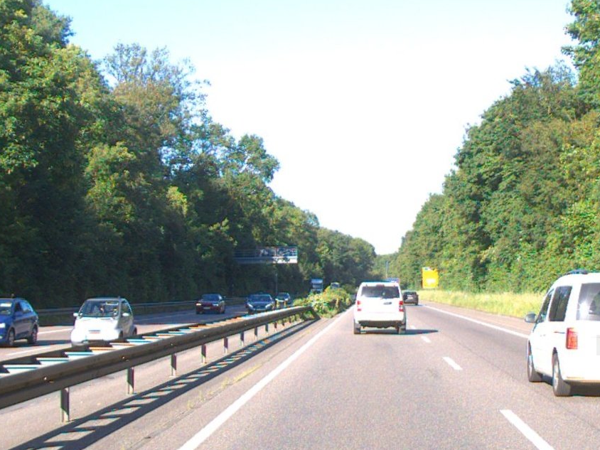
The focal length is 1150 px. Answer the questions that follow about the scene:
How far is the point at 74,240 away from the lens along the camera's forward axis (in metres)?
65.9

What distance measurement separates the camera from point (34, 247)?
61984 mm

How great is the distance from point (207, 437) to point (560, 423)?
4199 mm

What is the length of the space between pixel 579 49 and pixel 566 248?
15314 mm

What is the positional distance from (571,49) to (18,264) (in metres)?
33.3

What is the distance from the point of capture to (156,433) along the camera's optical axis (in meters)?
12.5

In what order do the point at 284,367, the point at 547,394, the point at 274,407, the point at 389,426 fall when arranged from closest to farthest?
the point at 389,426
the point at 274,407
the point at 547,394
the point at 284,367

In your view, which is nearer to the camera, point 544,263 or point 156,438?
point 156,438

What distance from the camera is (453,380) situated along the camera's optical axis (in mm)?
19717

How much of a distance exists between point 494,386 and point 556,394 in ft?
5.09

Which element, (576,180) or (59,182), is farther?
(576,180)

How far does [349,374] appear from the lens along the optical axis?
21128 millimetres

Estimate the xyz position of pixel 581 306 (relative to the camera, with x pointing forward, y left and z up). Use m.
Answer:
(15.50, -3.87, -1.06)

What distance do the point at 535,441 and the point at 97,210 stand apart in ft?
226

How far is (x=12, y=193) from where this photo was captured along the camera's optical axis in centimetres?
6084

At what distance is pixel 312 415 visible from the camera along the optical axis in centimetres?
1420

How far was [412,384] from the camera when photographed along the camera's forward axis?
1904 cm

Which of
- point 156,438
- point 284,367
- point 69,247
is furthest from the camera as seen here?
point 69,247

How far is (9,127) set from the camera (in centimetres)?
4967

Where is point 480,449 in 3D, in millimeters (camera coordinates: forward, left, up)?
(11163, -1781, -2113)

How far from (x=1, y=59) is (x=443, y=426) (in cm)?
4205

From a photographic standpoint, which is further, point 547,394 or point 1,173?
point 1,173

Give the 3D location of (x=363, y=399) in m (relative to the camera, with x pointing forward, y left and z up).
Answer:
(16.30, -0.91, -2.38)
